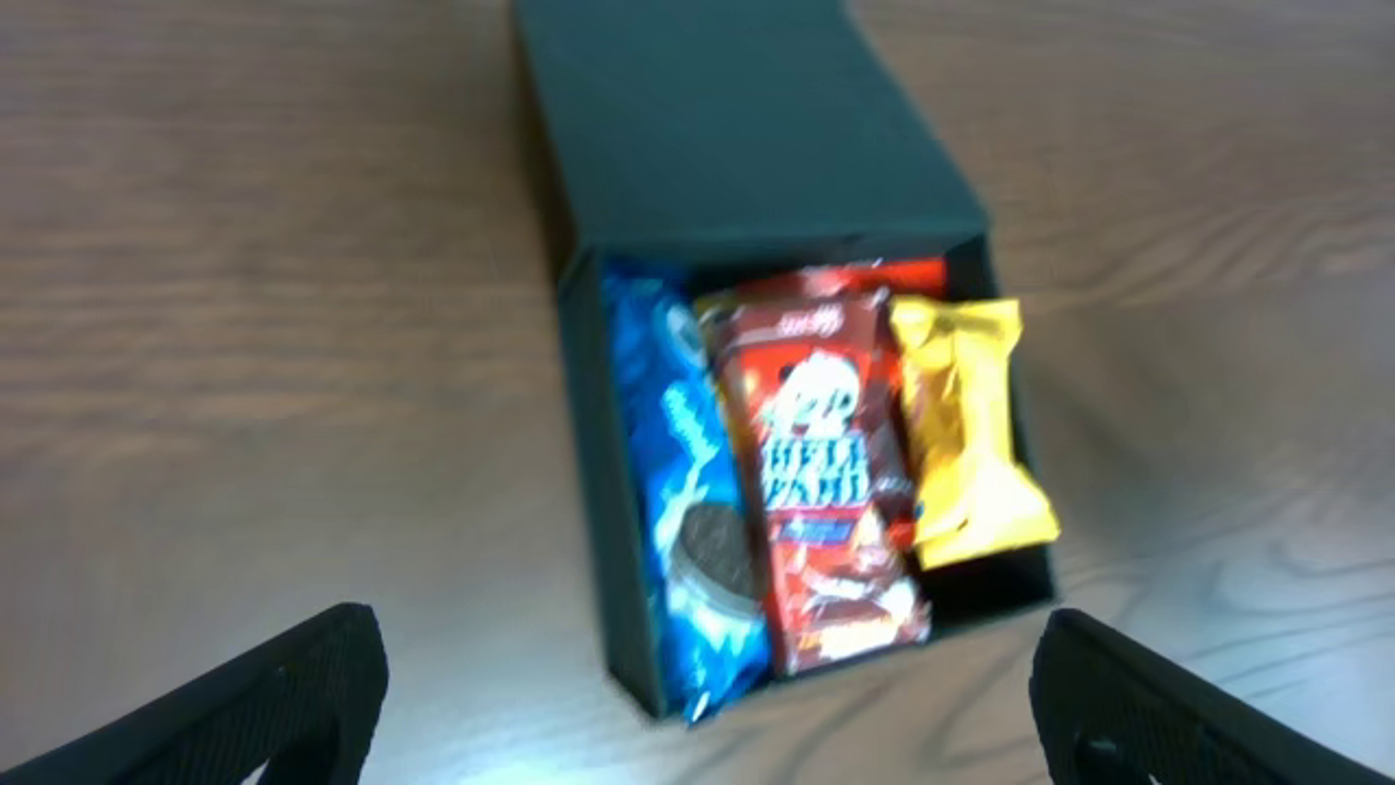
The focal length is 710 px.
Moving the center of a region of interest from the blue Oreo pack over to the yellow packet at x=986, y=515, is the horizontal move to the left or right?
right
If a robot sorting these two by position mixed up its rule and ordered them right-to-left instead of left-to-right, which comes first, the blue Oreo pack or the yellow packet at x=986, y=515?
the yellow packet
